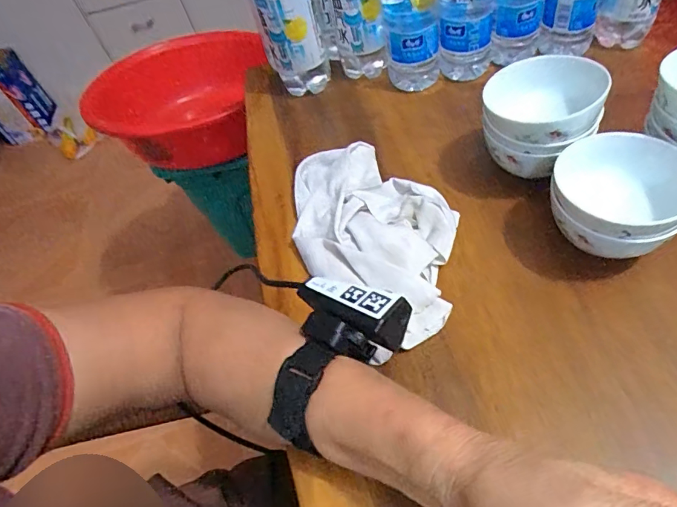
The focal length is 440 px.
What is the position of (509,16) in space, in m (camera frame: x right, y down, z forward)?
(0.194, -0.269, 0.487)

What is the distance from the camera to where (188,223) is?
1.88m

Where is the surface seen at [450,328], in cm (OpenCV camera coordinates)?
(8.6, 5.7, 33.3)

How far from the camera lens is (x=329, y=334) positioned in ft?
0.86

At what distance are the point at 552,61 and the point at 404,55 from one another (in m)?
0.19

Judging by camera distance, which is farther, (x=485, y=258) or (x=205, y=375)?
(x=485, y=258)

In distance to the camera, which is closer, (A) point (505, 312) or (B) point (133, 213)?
(A) point (505, 312)

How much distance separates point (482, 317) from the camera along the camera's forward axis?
0.34 metres

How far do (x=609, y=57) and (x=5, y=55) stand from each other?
248.6 cm

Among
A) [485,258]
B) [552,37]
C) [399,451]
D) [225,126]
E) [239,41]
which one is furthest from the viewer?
[239,41]

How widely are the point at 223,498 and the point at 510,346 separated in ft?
1.13

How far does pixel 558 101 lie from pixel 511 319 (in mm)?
210

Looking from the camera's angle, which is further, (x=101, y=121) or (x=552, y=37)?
(x=101, y=121)

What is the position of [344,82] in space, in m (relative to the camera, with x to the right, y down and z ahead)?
(0.009, -0.219, 0.571)

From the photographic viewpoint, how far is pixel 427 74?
0.53m

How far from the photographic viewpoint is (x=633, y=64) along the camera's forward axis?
497 mm

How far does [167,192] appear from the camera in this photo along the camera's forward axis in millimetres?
1809

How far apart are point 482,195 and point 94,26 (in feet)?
7.89

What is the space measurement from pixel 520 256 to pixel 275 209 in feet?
0.79

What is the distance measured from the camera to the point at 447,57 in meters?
0.52

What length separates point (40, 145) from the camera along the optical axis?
2153 millimetres

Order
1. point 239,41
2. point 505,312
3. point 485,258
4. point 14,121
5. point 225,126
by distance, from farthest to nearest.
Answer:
point 14,121
point 239,41
point 225,126
point 485,258
point 505,312

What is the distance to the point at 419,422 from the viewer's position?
208mm
